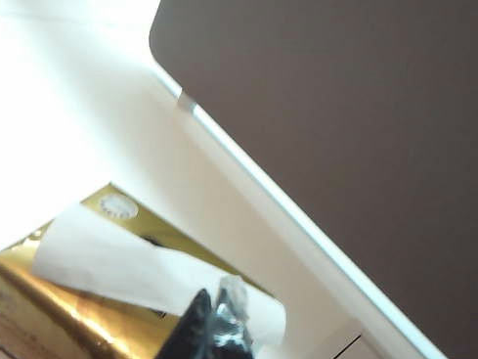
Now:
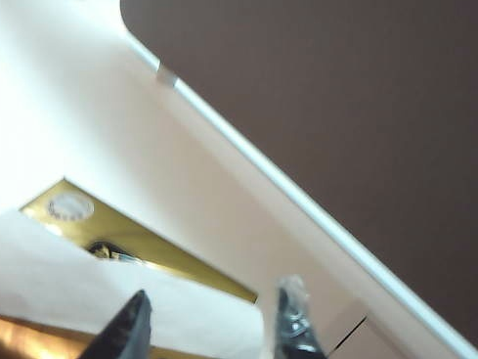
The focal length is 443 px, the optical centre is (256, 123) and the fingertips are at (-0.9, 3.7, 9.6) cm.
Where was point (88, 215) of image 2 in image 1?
[133, 215]
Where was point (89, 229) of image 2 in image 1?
[135, 226]
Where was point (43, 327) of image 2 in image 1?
[104, 299]
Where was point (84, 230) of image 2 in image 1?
[132, 226]
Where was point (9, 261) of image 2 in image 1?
[81, 243]
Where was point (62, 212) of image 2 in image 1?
[112, 210]
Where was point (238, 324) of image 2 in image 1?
[265, 312]
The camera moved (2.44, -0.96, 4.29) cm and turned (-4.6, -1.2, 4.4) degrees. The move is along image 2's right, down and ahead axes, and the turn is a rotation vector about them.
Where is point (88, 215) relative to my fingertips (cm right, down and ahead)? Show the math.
Match in image 1: (133, 215)
Lens distortion: small
With the camera's turn undone = (133, 215) rotated by (4.6, 1.2, -4.4) degrees = (150, 187)
Shift in x = 150 - 88 = 62 px
Pixels from centre = 150 - 256 = -106 px
Depth = (focal length · move right - pixels from centre · move ahead) / shift = (443 · 2.44 - (-106) · 4.29) / 62 = (1080.92 - (-454.74)) / 62 = 1535.66 / 62 = 24.8 cm
Right of the camera = (x - centre x) · depth / focal length = (88 - 256) · 24.8 / 443 = -9.4 cm
Down from the camera = (y - centre y) · depth / focal length = (215 - 123) · 24.8 / 443 = 5.2 cm
From the fingertips = (right, down, depth) - fingertips = (-9.4, 5.2, 24.8) - (-0.9, 3.7, 9.6) = (-8.5, 1.5, 15.2) cm
If I closed now, would that point be between the fingertips? no
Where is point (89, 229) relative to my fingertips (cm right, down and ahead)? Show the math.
Match in image 1: (135, 226)
Lens distortion: small
With the camera's turn undone = (135, 226) rotated by (4.6, 1.2, -4.4) degrees = (153, 197)
Shift in x = 153 - 89 = 64 px
Pixels from centre = 153 - 256 = -103 px
Depth = (focal length · move right - pixels from centre · move ahead) / shift = (443 · 2.44 - (-103) · 4.29) / 64 = (1080.92 - (-441.87)) / 64 = 1522.79 / 64 = 23.8 cm
Right of the camera = (x - centre x) · depth / focal length = (89 - 256) · 23.8 / 443 = -9.0 cm
Down from the camera = (y - centre y) · depth / focal length = (229 - 123) · 23.8 / 443 = 5.7 cm
From the fingertips = (right, down, depth) - fingertips = (-9.0, 5.7, 23.8) - (-0.9, 3.7, 9.6) = (-8.1, 2.0, 14.2) cm
If I closed now, would that point be between the fingertips? no
